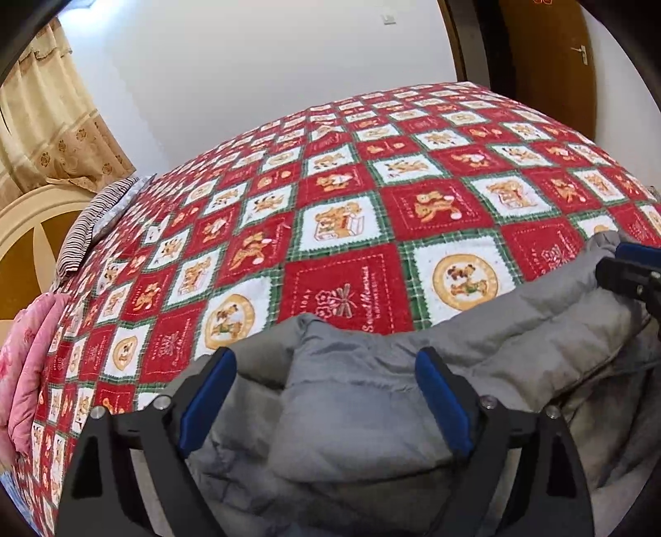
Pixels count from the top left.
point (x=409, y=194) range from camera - 24 cm
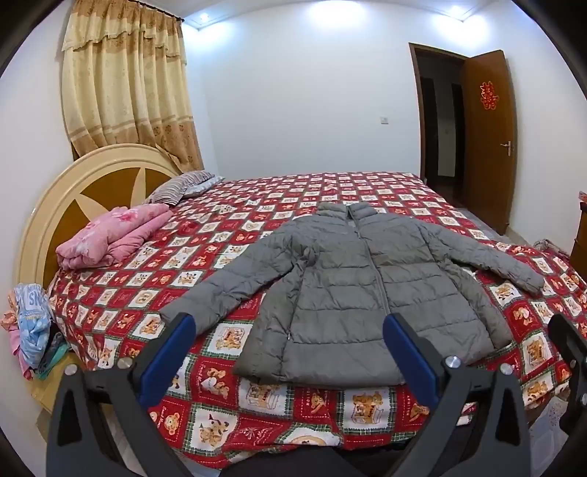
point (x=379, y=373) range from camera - 28 cm
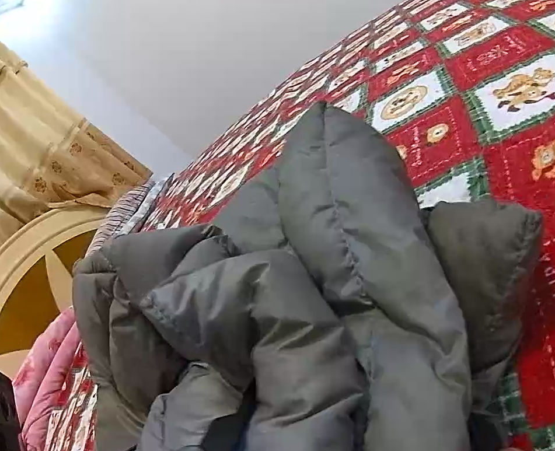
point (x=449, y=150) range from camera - 20 cm
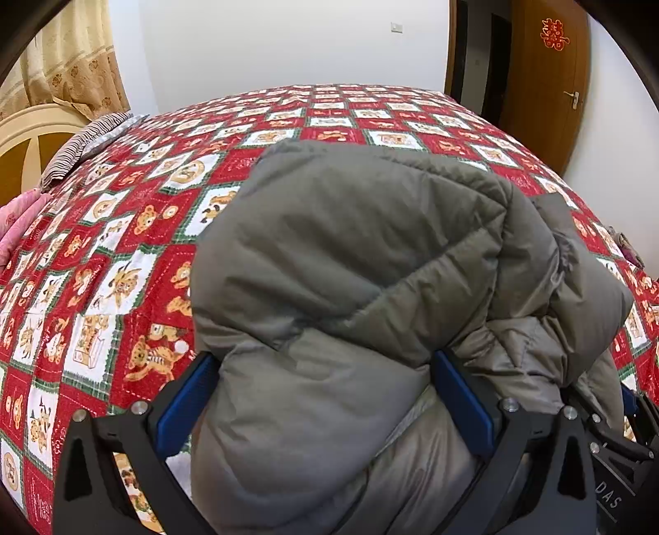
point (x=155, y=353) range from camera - 14 cm
